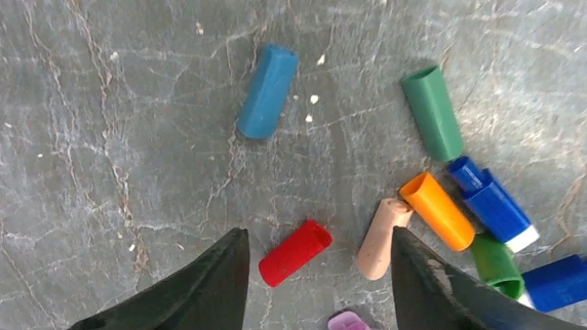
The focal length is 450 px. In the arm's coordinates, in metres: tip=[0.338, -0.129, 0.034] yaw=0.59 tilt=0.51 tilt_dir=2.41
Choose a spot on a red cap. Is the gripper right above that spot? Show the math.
Red cap: at (304, 244)
Where the gripper would land: (328, 206)
Error right in the image ≈ -0.008 m
Error up in the image ≈ -0.012 m
Image right, in the arm's axes = (cos(yaw), sin(yaw)) = (cos(0.59), sin(0.59)) = (0.831, 0.556)
Image up, in the arm's axes = (-sin(yaw), cos(yaw)) = (-0.556, 0.831)
Move = error right * image right + error up * image up = -0.008 * (0.831, 0.556) + (-0.012) * (-0.556, 0.831) = (0.000, -0.014) m
Goal = tip + move = (0.338, -0.129) + (0.000, -0.014) = (0.338, -0.143) m
Length of the move = sqrt(0.000^2 + (-0.014)^2) = 0.014 m
Lined up (within 0.02 m)? 0.014 < 0.02, so yes
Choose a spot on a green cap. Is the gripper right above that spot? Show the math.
Green cap: at (425, 88)
Where the gripper would land: (328, 206)
Error right in the image ≈ 0.032 m
Error up in the image ≈ 0.048 m
Image right, in the arm's axes = (cos(yaw), sin(yaw)) = (cos(0.59), sin(0.59)) = (0.831, 0.556)
Image up, in the arm's axes = (-sin(yaw), cos(yaw)) = (-0.556, 0.831)
Move = error right * image right + error up * image up = 0.032 * (0.831, 0.556) + 0.048 * (-0.556, 0.831) = (0.000, 0.058) m
Goal = tip + move = (0.338, -0.129) + (0.000, 0.058) = (0.338, -0.071) m
Length of the move = sqrt(0.000^2 + 0.058^2) = 0.058 m
Lined up (within 0.02 m)? 0.058 >= 0.02, so no
